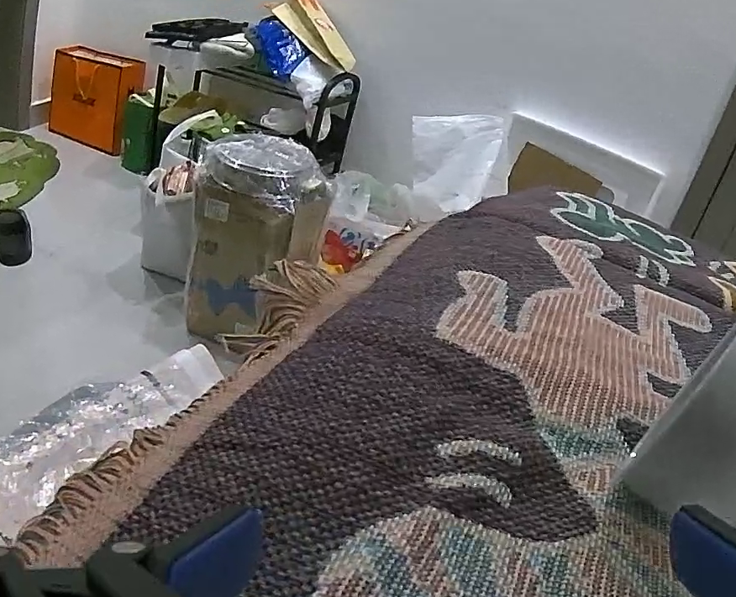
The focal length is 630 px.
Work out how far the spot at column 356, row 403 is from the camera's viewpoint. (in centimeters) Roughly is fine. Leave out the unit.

22

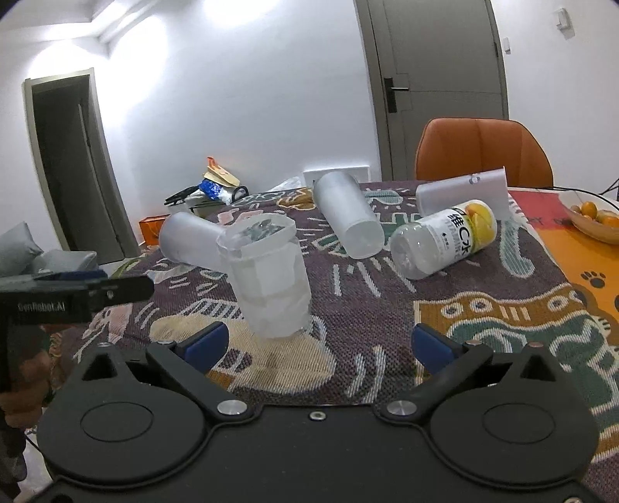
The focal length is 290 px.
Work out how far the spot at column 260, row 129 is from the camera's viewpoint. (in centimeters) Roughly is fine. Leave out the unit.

183

